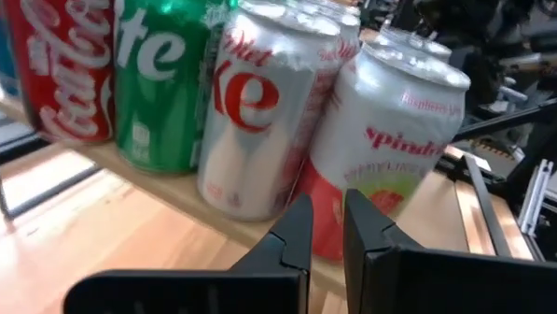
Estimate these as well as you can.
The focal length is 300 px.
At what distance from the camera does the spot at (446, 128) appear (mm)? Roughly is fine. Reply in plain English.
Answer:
Maybe 134 mm.
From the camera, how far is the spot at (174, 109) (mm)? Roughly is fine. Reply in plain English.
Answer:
Looks like 176 mm.
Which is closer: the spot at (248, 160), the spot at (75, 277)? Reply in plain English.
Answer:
Going with the spot at (248, 160).
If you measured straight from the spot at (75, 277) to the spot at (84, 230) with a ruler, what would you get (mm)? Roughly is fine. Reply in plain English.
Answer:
I get 56 mm.
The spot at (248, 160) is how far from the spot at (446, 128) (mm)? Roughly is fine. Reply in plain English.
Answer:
Roughly 98 mm.
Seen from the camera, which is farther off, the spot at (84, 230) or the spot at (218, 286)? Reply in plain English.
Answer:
The spot at (84, 230) is further.
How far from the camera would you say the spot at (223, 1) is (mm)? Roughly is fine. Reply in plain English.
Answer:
The camera is 161 mm from the spot at (223, 1).
